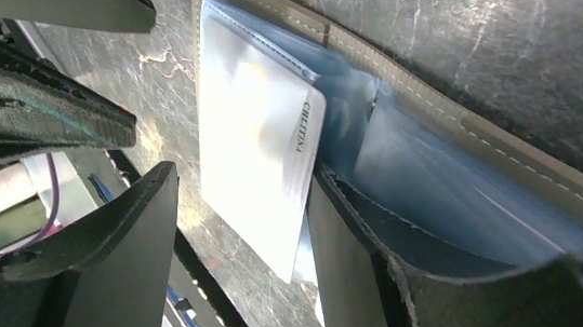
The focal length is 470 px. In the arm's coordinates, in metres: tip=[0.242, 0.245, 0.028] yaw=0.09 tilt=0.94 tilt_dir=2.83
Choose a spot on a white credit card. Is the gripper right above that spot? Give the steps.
White credit card: at (260, 104)
Spot straight below the gripper: (263, 159)
Error right in the picture ≈ -0.002 m
Error up in the picture ≈ 0.020 m
Picture right, in the arm's axes = (cos(yaw), sin(yaw)) = (cos(0.09), sin(0.09)) = (0.996, 0.090)
Picture up, in the arm's axes = (-sin(yaw), cos(yaw)) = (-0.090, 0.996)
Move = error right × picture right + error up × picture up = -0.002 × (0.996, 0.090) + 0.020 × (-0.090, 0.996) = (-0.004, 0.020) m
New position = tip + move = (0.242, 0.245) + (-0.004, 0.020) = (0.238, 0.265) m
Length of the move = √((-0.004)² + 0.020²) = 0.02040 m
Lined up (within 0.02 m)? 0.02040 ≥ 0.02, so no
